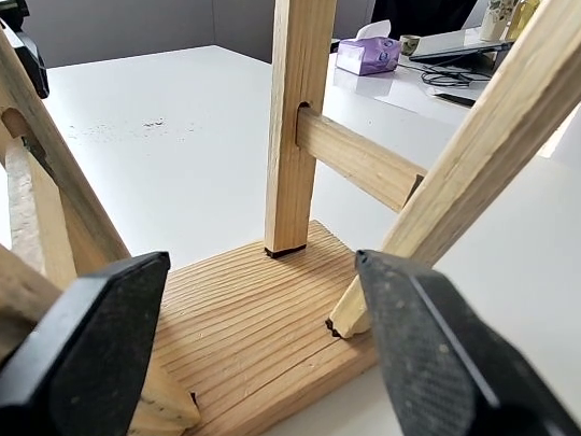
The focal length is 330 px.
Of the two, the seat board near (249, 340) and point (574, 263), the one nearest the camera is the seat board near (249, 340).
The real-world distance between point (537, 129) and the seat board near (249, 340) is approximately 7.0 inches.
The photo places point (467, 135) at a depth of 4.5 inches.
The distance from the camera to point (152, 176) minus the distance to point (537, 129) comes out to 12.2 inches.
Depth-wise, of point (274, 327) and point (491, 6), the nearer is point (274, 327).
From the viewpoint of this photo, point (104, 166) is 17.0 inches away.
The straight-line distance between point (574, 263) and point (104, 166) is 21.1 inches.
